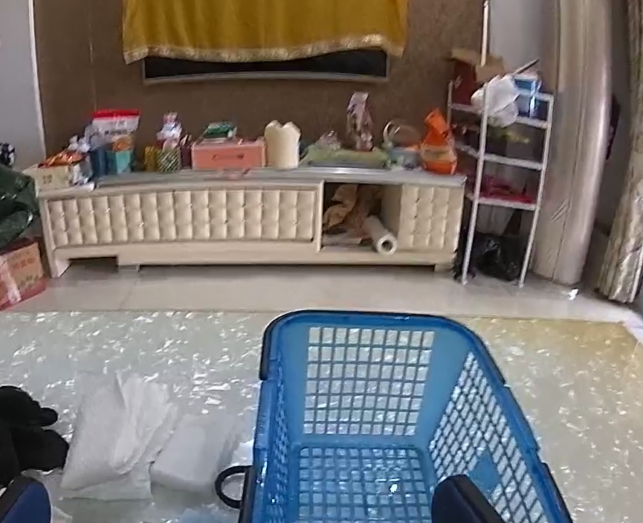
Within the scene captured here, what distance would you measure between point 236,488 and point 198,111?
1.742 metres

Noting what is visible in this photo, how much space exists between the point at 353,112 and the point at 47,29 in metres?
1.391

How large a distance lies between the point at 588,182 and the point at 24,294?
2329 millimetres

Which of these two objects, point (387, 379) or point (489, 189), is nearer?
point (387, 379)

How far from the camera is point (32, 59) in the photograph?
63.57 inches

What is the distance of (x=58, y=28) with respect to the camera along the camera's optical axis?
1602mm

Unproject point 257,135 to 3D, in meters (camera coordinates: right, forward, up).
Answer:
(-0.236, 1.754, 0.502)

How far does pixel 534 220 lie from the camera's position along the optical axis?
1.787 metres

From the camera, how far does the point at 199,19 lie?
162.9cm

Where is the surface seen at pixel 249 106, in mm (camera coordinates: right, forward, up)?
(-278, 1829, 660)

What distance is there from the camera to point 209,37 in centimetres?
166.6

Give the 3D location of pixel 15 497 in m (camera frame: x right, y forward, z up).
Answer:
(-0.065, 0.071, -0.049)

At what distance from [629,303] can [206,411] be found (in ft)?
7.013

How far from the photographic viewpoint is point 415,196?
5.768 feet

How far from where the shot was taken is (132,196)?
1.615 m

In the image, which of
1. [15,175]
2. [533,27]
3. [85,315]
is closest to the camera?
[85,315]

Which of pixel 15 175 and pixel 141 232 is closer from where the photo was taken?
pixel 15 175

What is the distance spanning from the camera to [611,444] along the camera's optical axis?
41.9cm

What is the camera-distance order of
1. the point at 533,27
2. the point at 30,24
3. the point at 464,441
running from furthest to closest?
the point at 533,27, the point at 30,24, the point at 464,441

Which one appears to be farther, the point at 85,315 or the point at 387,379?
the point at 85,315

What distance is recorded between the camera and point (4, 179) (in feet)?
4.493

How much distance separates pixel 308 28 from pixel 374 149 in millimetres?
568

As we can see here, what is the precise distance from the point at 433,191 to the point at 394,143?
0.854ft
